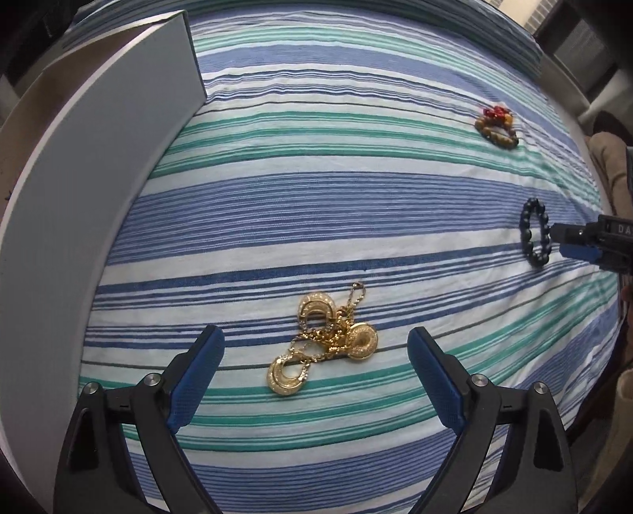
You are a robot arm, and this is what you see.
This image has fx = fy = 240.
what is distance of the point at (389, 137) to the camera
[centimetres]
The depth is 17.8 centimetres.
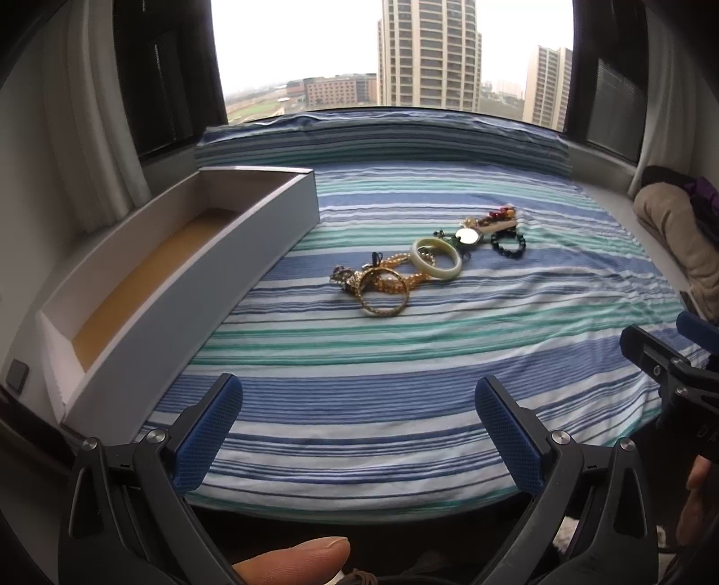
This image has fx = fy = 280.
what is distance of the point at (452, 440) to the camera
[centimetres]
The depth is 21.7 centimetres.
